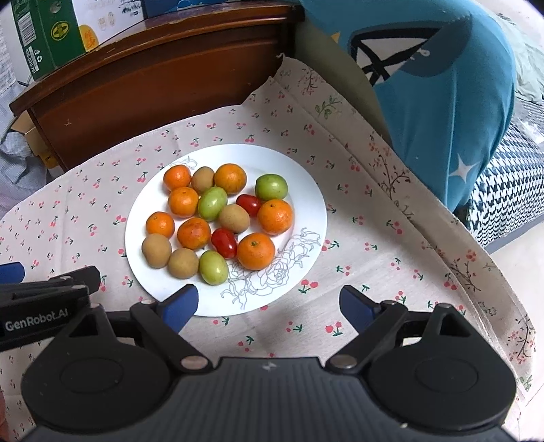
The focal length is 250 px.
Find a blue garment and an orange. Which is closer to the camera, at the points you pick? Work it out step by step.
Blue garment: at (444, 89), depth: about 12.0 cm
Orange: at (274, 215), depth: about 22.2 cm
Comparison: 12.0 < 22.2
Closer to the camera: blue garment
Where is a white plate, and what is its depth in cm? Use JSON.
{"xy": [246, 290], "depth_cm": 20.3}
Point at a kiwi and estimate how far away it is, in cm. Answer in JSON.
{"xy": [155, 246], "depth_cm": 20.4}
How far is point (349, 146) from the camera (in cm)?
25.2
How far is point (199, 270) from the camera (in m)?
0.217
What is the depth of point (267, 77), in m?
0.355
